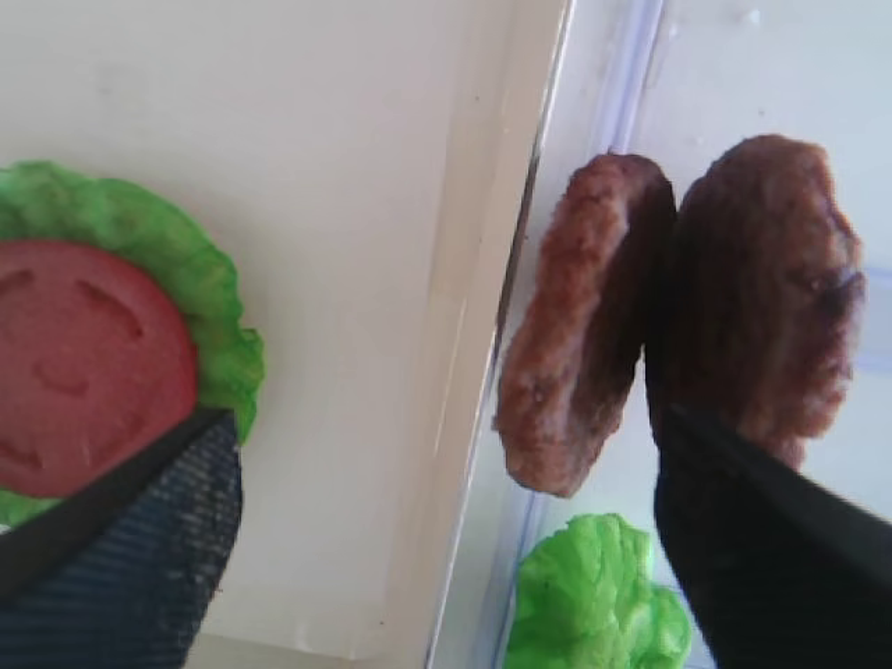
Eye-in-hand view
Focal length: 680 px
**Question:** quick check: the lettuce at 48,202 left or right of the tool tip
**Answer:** Should be left.

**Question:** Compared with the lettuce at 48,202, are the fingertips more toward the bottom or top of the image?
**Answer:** The fingertips are closer to the bottom edge than the lettuce at 48,202.

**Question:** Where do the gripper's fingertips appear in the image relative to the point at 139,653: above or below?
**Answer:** In the image, the gripper's fingertips are above the point at 139,653.

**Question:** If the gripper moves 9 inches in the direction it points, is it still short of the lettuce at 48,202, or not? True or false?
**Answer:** false

